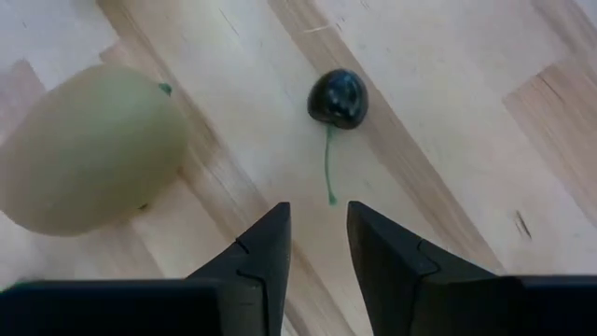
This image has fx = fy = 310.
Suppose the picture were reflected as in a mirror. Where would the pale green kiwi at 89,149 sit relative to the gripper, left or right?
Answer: right
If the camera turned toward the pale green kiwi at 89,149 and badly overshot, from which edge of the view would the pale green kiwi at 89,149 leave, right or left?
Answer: right
